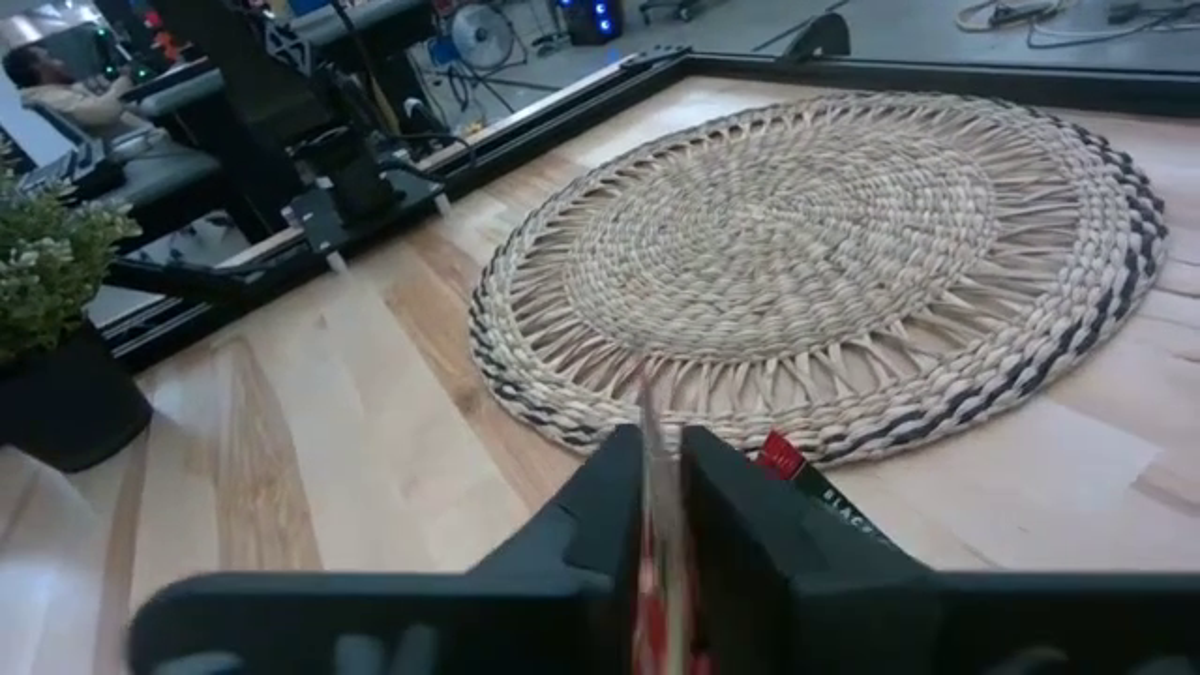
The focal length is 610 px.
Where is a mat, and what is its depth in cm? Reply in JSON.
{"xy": [824, 244], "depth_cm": 32.2}
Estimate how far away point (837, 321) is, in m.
0.276
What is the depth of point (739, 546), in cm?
7.2
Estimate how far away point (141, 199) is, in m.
0.713
